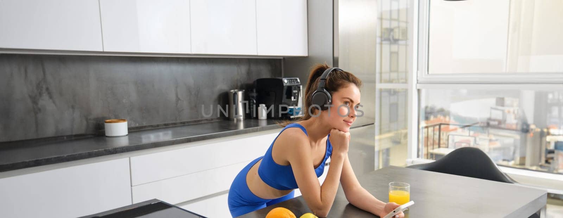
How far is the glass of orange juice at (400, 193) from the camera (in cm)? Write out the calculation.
Opposite edges: (399, 181), (399, 204)
Physical size ~ 7.4 cm
Apparent size = 204 - 181 = 23 px
Focal length ~ 400 px
Depth = focal length * physical size / apparent size = 400 * 7.4 / 23 = 128.7 cm
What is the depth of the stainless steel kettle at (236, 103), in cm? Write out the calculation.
Opposite edges: (236, 89), (237, 120)
Physical size ~ 25.0 cm
Apparent size = sqrt((237 - 236)**2 + (120 - 89)**2) = 31 px
Depth = focal length * physical size / apparent size = 400 * 25.0 / 31 = 322.6 cm
